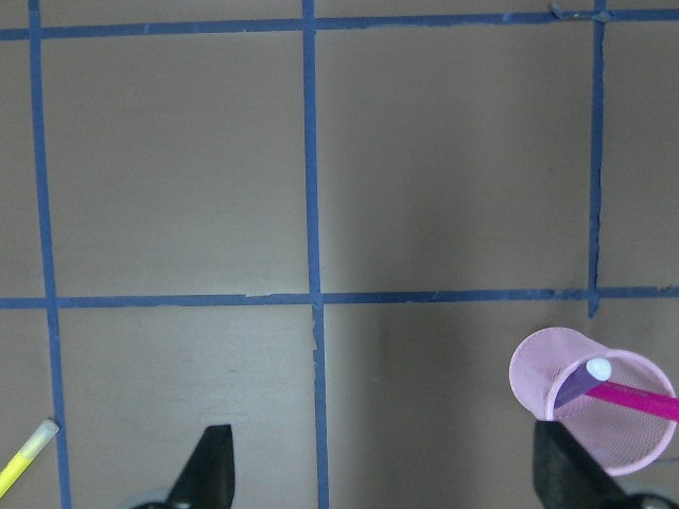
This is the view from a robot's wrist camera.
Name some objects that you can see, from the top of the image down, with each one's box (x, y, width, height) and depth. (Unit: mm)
1. pink mesh cup: [509, 328, 167, 148], 363 mm
2. purple marker: [555, 357, 57, 51], 335 mm
3. pink marker: [587, 382, 92, 40], 339 mm
4. yellow marker: [0, 419, 59, 78], 446 mm

